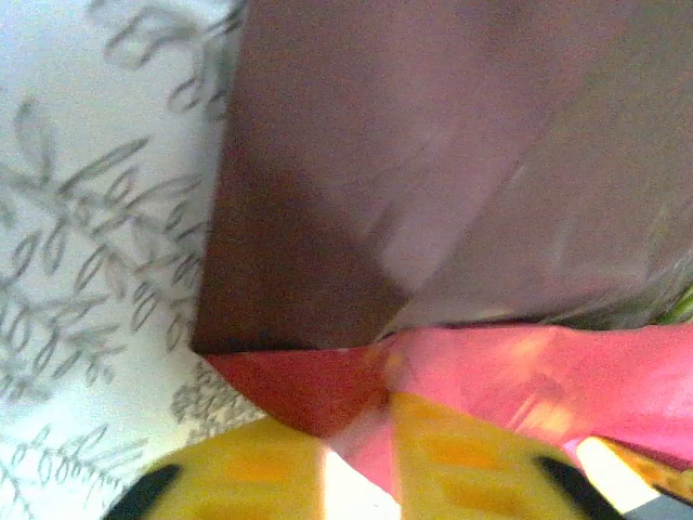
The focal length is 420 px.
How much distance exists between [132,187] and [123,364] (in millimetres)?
29

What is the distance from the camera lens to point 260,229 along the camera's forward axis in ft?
0.202

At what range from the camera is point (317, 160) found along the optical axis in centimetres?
6.0

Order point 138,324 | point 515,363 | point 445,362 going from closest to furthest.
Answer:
point 138,324, point 445,362, point 515,363

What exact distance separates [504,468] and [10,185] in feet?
0.237

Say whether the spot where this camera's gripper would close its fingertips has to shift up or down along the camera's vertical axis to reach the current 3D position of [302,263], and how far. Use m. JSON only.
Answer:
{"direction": "up", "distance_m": 0.034}

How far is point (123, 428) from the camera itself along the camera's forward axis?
0.231ft

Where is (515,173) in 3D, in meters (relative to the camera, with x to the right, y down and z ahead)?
(0.035, -0.018, 0.088)

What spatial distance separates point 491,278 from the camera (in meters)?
0.108

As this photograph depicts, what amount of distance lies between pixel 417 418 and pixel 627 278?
129 millimetres

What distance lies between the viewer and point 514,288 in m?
0.119

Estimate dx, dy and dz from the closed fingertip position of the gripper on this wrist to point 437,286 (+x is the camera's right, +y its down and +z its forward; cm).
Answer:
(1.8, -2.8, 0.3)

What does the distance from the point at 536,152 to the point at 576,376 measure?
0.118 metres

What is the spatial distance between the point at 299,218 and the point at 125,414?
4.3cm

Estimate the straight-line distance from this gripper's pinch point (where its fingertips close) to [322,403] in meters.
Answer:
0.015

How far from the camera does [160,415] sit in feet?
0.241

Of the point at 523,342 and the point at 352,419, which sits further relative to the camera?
the point at 523,342

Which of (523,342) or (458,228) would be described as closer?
(458,228)

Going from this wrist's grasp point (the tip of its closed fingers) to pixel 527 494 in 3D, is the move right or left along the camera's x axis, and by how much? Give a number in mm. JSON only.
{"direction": "right", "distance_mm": 22}

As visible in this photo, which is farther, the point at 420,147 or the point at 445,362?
the point at 445,362

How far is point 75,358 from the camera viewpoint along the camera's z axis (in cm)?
5.8

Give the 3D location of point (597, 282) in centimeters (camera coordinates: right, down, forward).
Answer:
(8.8, 0.8, 14.9)

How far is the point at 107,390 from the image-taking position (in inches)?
2.53

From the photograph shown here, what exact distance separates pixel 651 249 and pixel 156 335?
174 mm

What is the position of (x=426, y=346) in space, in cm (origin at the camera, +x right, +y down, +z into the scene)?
(2.0, 2.2, 10.9)

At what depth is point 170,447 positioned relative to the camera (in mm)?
80

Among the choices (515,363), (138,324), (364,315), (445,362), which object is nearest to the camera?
(138,324)
